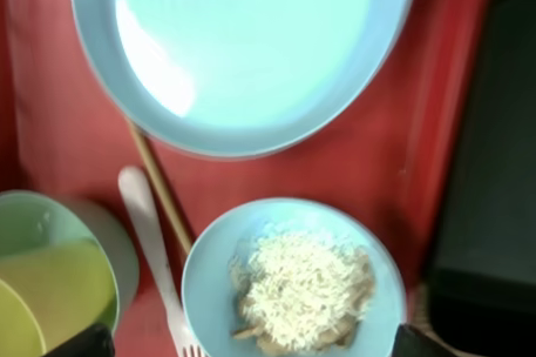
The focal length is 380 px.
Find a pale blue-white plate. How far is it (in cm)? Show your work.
Pixel: (230, 68)
Opposite edges: (96, 74), (373, 74)
Span in pixels = 373 − 96 = 277 px
Actual span ≈ 15.8 cm
Distance from the camera = focal length × actual span ÷ span in pixels = 380 × 15.8 ÷ 277 = 21.7 cm
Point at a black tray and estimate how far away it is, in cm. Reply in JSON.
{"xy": [530, 263], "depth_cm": 21.0}
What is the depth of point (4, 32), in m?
0.257
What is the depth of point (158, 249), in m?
0.260
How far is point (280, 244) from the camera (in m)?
0.235
